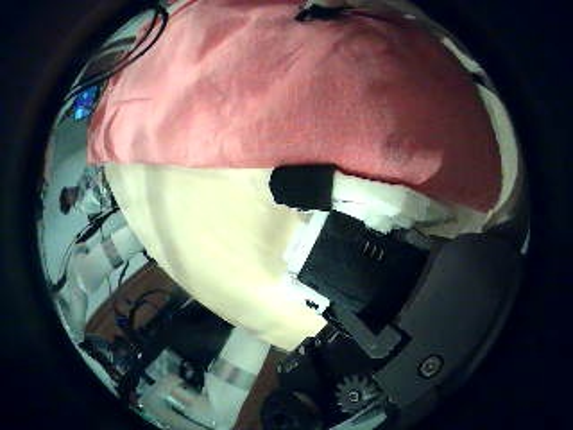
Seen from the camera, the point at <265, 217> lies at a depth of 8 centimetres.
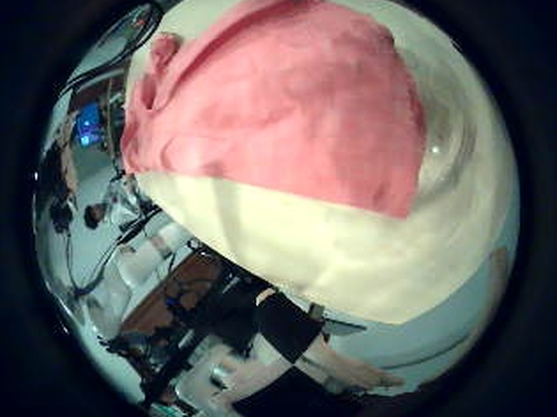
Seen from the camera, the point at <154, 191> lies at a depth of 38 centimetres.
